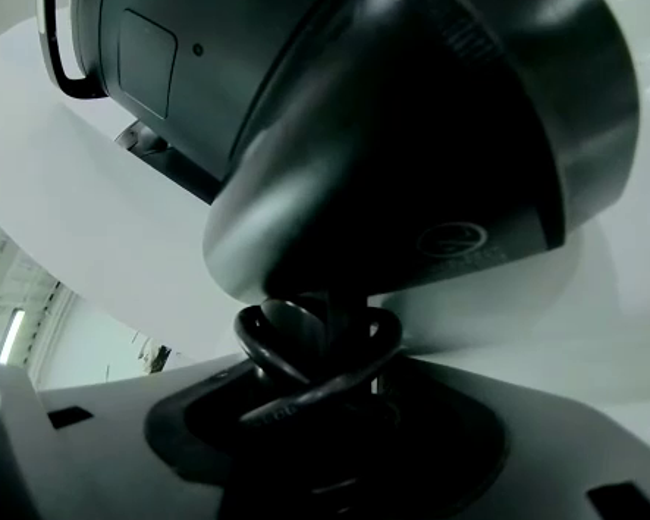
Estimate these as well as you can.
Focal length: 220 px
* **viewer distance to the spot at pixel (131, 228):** 292 mm
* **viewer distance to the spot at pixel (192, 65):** 204 mm
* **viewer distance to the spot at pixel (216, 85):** 226 mm
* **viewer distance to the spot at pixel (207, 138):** 307 mm
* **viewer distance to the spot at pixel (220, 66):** 204 mm
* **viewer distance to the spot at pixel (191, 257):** 342 mm
